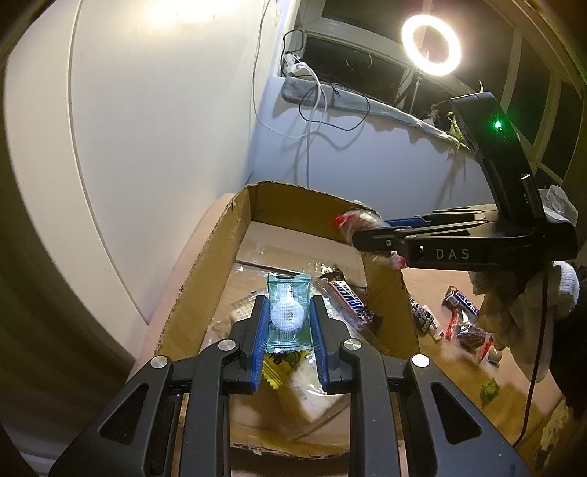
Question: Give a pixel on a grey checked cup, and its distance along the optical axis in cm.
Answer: I don't see any grey checked cup in this image.

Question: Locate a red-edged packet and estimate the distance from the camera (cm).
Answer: (471, 336), 20 cm

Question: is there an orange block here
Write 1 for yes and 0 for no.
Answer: 0

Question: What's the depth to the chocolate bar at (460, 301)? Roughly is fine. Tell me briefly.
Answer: The range from the camera to the chocolate bar at (460, 301) is 24 cm.

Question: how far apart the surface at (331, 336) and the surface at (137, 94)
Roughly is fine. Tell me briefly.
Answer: The surface at (331, 336) and the surface at (137, 94) are 18 cm apart.

